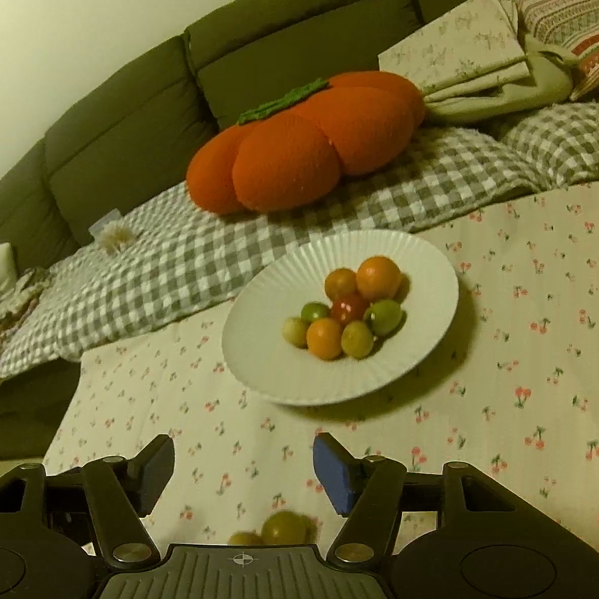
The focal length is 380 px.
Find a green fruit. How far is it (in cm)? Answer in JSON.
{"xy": [358, 337], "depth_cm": 27.3}
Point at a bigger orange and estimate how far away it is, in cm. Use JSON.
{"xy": [377, 275], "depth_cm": 29.1}
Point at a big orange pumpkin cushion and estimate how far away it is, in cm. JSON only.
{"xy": [281, 161], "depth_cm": 37.0}
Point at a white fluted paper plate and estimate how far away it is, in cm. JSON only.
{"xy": [267, 365], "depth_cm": 31.4}
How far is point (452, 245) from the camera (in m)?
0.324
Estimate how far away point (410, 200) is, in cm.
36.3
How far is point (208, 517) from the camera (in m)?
0.273
